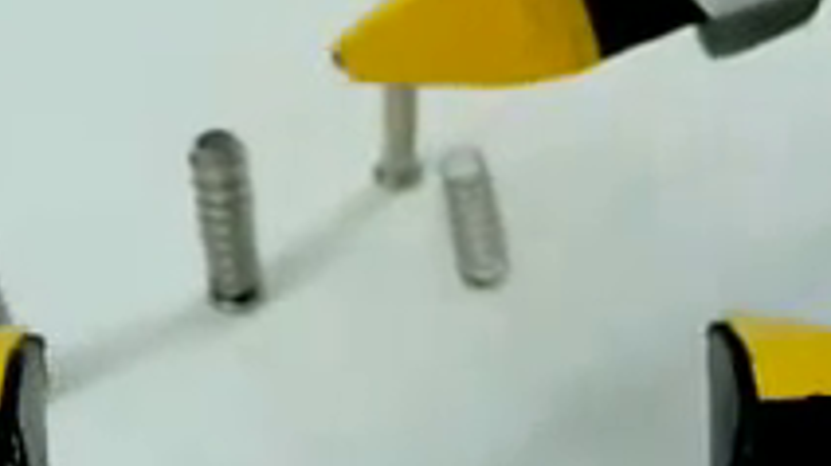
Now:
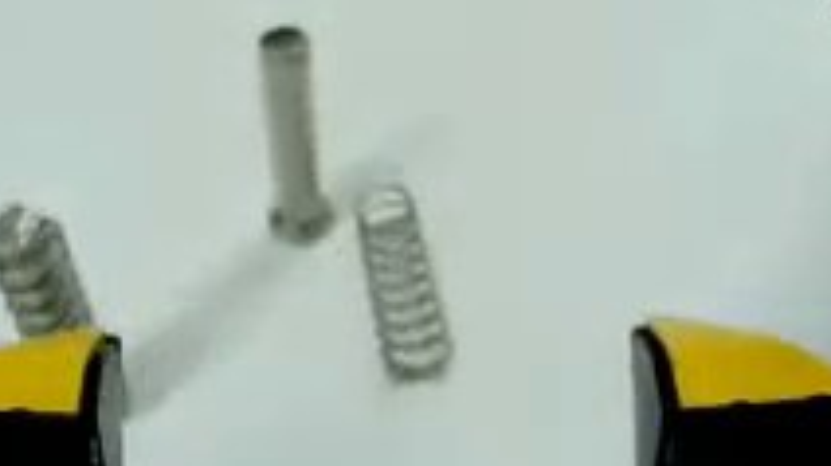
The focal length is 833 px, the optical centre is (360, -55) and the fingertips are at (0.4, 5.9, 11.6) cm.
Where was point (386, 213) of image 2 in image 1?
[464, 172]
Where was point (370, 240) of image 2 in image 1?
[452, 191]
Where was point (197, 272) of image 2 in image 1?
[318, 206]
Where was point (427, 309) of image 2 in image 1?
[493, 237]
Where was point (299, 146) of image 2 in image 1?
[402, 115]
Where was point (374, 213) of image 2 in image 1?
[455, 172]
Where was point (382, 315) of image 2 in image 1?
[459, 239]
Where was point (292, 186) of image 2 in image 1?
[394, 146]
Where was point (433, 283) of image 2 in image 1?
[500, 224]
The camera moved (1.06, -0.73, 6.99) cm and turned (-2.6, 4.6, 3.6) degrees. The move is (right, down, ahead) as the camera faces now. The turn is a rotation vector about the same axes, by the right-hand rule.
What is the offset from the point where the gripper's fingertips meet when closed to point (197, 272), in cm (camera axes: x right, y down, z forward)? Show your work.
Match in image 1: (318, 206)
Lens distortion: too large to triangulate
Estimated depth ≈ 19.5 cm
Right of the camera ≈ -4.1 cm
Down from the camera ≈ 8.2 cm
From the fingertips = (right, down, depth) - fingertips = (-4.1, 8.2, 19.5) - (0.4, 5.9, 11.6) = (-4.5, 2.3, 7.9) cm
Between the fingers? no
